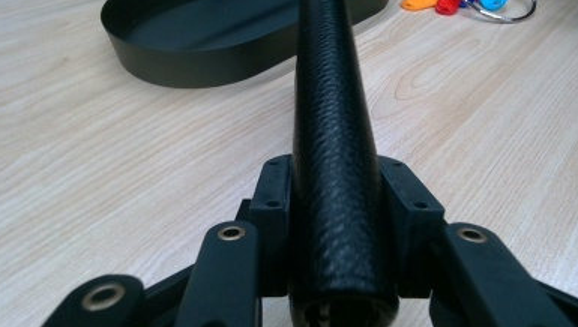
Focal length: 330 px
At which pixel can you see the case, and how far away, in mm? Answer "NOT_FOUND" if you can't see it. (x=331, y=134), 92 mm
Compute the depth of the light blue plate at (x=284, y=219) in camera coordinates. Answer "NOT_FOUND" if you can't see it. NOT_FOUND
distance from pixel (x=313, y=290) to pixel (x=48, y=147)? 210 mm
